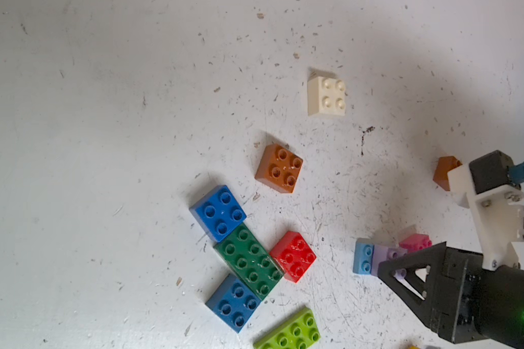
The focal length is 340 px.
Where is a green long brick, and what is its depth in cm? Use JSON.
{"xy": [239, 248], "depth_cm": 28.9}
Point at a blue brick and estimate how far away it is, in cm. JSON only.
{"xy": [219, 212], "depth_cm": 26.9}
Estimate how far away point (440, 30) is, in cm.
42.9
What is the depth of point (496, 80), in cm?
49.6
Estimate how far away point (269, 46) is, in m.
0.309
